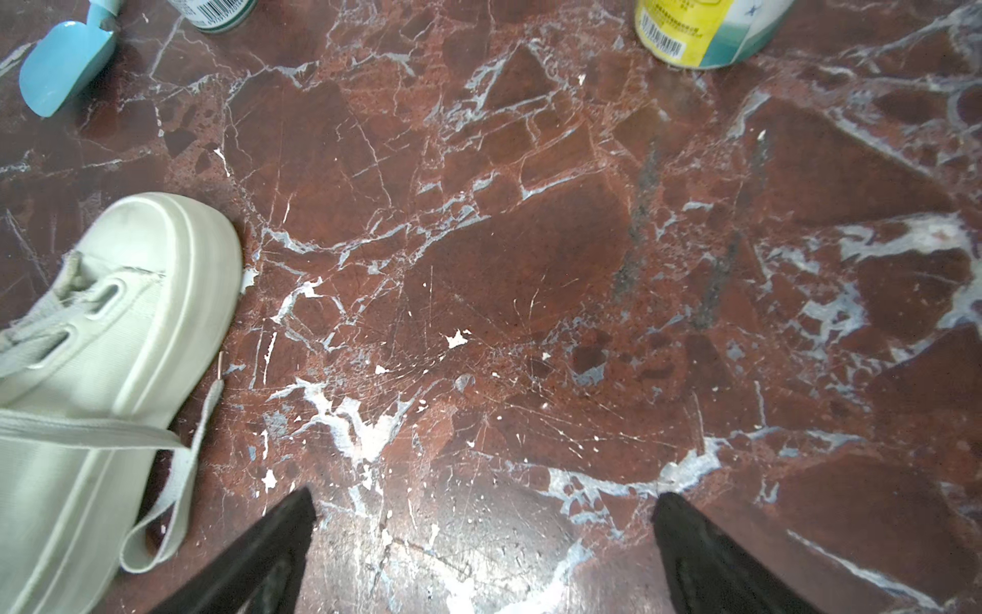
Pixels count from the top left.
- If one arm comes in from the left edge of the photo and another from the right, which arm is farther from the sneaker, right or left?
[1] left
[2] right
- [2] right
- Suppose two copies of the sneaker slid sideways at the same speed in opposite directions. Which way, right or left, is the one that exits the photo last going?
[1] right
[2] left
- [1] right
- Does the yellow-sided jar lie within pixel columns 0 to width / 2?
[1] yes
[2] no
- [2] no
- For the yellow-sided jar to be kept by the crop, which half of the frame should be trimmed off, right or left?
[1] right
[2] left
- [2] left
